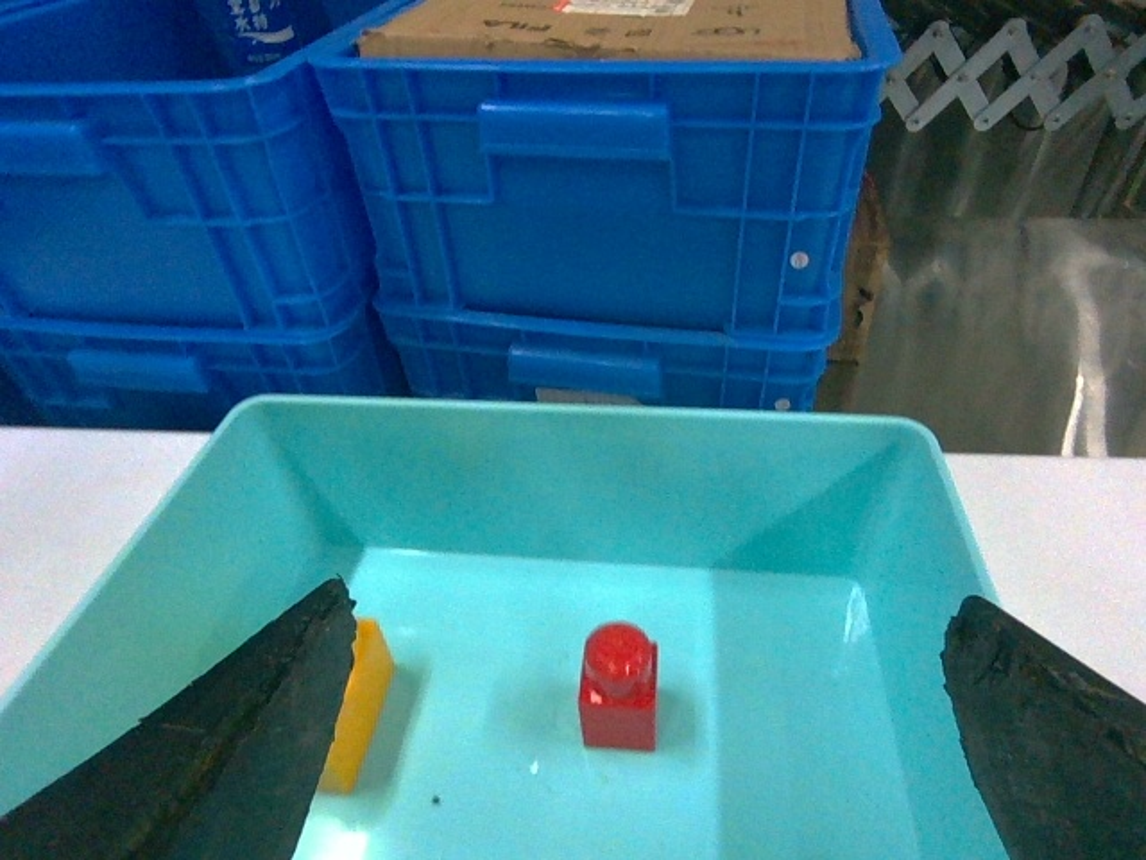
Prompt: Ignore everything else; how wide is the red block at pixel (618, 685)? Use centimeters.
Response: 3.0 cm

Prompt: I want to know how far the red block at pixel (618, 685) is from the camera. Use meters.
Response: 0.276 m

